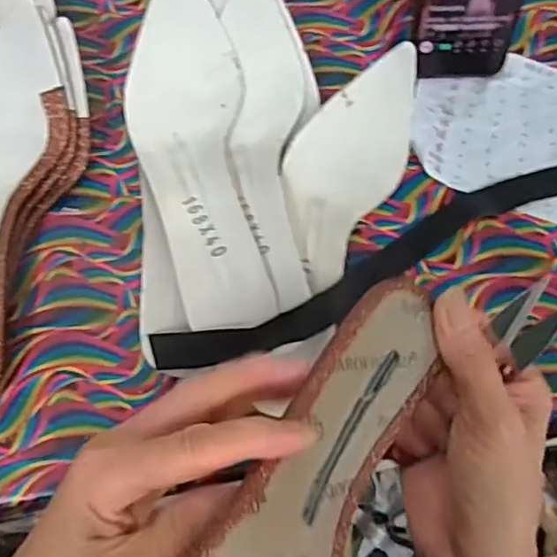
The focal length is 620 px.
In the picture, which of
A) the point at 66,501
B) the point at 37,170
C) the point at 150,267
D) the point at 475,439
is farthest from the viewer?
the point at 37,170

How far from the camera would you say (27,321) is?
0.41 m

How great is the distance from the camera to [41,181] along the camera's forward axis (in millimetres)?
411

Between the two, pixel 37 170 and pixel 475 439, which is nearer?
pixel 475 439

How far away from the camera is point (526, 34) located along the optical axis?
1.659 ft

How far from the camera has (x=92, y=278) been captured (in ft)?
1.37

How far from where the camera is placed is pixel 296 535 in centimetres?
24.7

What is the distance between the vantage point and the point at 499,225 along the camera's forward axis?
457 mm

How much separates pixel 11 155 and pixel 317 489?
293 mm

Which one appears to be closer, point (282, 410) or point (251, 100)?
point (282, 410)

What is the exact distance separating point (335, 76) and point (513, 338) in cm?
25.9

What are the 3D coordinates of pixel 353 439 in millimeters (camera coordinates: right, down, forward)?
(32, 68, 280)

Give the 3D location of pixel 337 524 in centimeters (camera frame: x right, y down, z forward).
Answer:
(2.3, 9.7, 26.4)

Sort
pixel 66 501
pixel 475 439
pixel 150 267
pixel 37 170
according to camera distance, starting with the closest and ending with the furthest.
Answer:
pixel 66 501
pixel 475 439
pixel 150 267
pixel 37 170

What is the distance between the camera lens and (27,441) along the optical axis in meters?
0.38

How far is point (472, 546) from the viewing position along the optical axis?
0.960 feet

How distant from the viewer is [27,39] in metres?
0.39

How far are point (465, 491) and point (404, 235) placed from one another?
7.74 inches

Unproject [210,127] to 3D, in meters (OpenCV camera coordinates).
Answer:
(-0.047, -0.103, 0.412)

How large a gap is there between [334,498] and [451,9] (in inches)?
13.78

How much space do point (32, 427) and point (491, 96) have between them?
0.41 m

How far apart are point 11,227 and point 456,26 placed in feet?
1.14

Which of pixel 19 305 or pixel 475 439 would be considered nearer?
pixel 475 439
